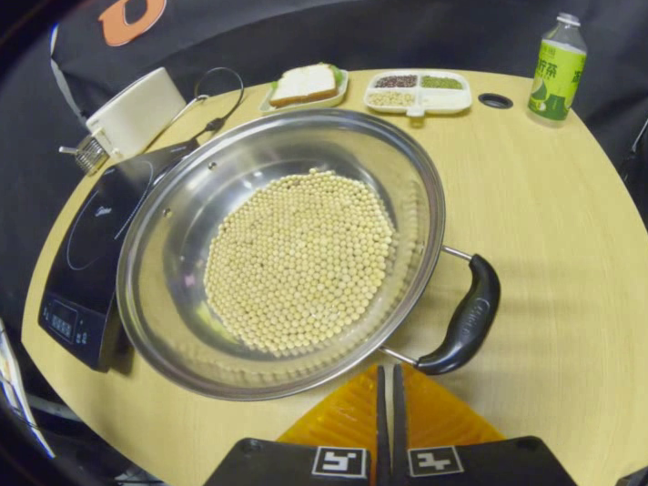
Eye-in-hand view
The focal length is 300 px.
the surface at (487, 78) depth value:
40.6 cm
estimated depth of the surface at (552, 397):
13.7 cm
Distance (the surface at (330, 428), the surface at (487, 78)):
61.3 cm
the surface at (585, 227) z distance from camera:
20.3 cm
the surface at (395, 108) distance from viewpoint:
35.7 cm
